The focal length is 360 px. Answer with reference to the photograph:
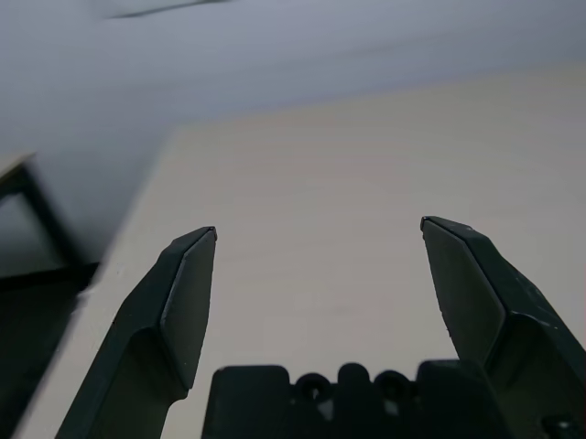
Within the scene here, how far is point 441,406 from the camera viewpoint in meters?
0.055

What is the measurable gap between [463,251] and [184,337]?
3.02 inches

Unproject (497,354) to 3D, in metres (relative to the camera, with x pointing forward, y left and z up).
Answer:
(0.080, -0.046, -0.030)

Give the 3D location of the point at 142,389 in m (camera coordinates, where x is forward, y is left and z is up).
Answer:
(0.079, 0.033, -0.037)

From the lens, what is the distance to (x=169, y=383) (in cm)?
8.8

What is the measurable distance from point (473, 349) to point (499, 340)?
1.1cm

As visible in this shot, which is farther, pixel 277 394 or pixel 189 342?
pixel 189 342

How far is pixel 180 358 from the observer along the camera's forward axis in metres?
0.088

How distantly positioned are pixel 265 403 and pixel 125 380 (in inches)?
1.29

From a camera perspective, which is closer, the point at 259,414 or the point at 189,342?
the point at 259,414

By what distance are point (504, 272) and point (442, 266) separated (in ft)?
0.076

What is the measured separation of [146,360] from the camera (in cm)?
8.0

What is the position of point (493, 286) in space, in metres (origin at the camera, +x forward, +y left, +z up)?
(0.083, -0.046, -0.015)

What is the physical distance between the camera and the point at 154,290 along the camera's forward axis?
0.088 metres

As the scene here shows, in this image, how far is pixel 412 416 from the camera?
0.179 feet

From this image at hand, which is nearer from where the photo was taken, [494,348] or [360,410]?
[360,410]

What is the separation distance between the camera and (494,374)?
0.269 feet

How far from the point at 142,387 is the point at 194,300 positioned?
2.8cm

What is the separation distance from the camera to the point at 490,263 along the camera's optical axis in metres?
0.090

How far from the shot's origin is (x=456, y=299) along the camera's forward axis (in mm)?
99
